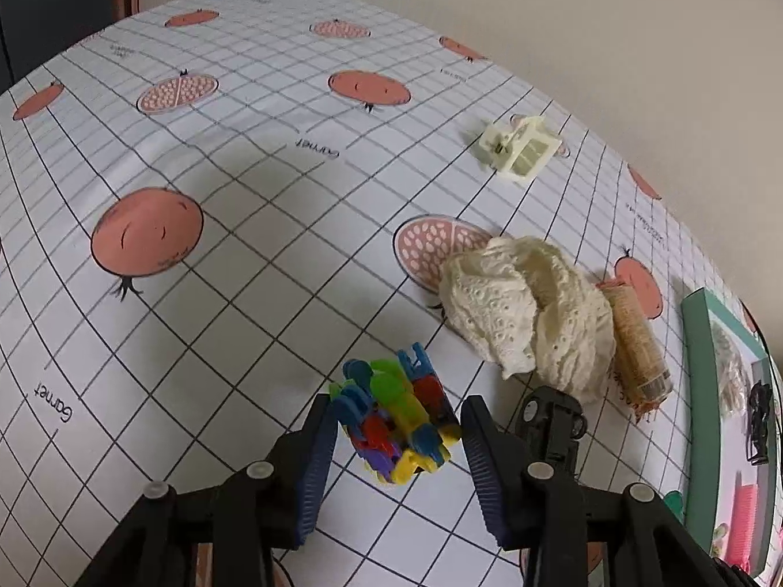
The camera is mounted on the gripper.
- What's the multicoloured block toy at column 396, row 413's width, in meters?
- 0.033 m
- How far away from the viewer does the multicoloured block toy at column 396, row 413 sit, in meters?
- 0.102 m
